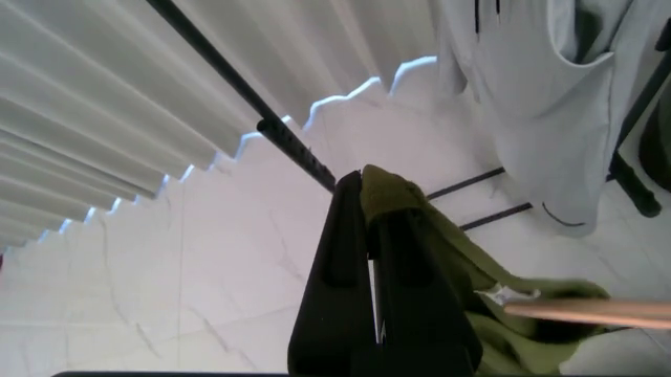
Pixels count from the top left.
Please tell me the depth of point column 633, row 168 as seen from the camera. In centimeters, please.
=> 98.4 centimeters.
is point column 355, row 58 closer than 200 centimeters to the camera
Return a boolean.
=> True
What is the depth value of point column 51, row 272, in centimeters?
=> 191.1 centimeters.
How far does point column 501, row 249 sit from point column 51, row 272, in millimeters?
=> 2318 millimeters.
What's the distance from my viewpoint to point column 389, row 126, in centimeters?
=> 139.8 centimeters.
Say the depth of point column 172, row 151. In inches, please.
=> 60.9 inches.
